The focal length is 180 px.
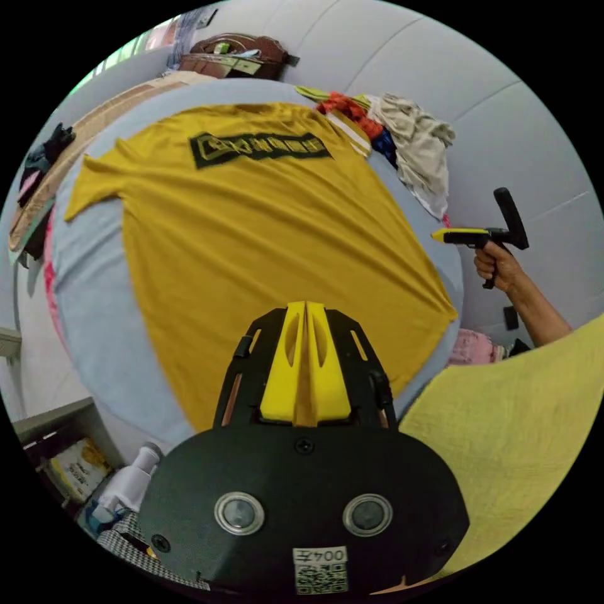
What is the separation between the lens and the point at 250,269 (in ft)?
0.724

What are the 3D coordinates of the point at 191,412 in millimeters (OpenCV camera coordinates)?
(-131, 120, 160)

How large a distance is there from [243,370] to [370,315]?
24.9cm

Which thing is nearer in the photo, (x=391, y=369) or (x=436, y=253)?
(x=391, y=369)

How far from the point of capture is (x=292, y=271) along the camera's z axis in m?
0.242

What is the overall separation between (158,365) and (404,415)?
0.411 metres

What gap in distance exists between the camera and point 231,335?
198 mm

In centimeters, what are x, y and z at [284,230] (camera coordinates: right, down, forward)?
(-3.0, -11.6, 25.0)

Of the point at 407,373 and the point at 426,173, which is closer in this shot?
the point at 407,373

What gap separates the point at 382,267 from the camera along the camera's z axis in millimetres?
313

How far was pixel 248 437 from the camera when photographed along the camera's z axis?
4.7cm

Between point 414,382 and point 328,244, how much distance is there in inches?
12.29

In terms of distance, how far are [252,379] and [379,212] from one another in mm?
415

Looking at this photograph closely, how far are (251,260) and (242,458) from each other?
0.219 m

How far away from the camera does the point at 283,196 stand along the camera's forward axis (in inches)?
10.29

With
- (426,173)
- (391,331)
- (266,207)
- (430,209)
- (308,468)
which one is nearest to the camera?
(308,468)

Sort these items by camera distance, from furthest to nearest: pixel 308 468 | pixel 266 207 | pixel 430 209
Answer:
1. pixel 430 209
2. pixel 266 207
3. pixel 308 468

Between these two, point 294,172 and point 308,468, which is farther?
point 294,172

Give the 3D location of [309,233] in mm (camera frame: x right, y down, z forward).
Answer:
(8, -119, 266)

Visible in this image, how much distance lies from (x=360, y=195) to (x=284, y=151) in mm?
191

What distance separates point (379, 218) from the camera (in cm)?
34.2

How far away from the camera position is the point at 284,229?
25.0cm

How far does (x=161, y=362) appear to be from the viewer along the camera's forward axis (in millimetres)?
159
